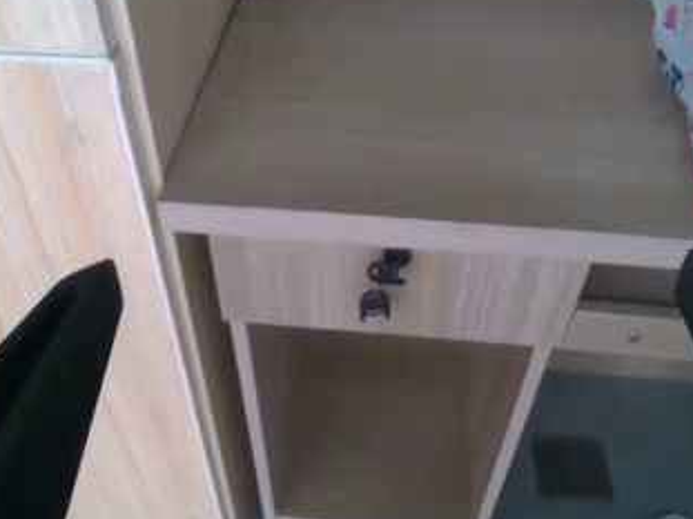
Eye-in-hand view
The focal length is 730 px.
When you look at this photo, can you tell me which of the two, the point at [404, 346] or the point at [656, 165], is positioned farther away from the camera that took it?
Answer:
the point at [404, 346]
Camera-to-point at [435, 297] range?
Answer:
57.0 cm
Give an estimate of the distance between the keyed drawer located at [382, 297] and the point at [656, 165].
Answer:
22.6 cm
Which of the point at [237, 96] and the point at [41, 183] is at the front, depth-wise?
Answer:
the point at [41, 183]
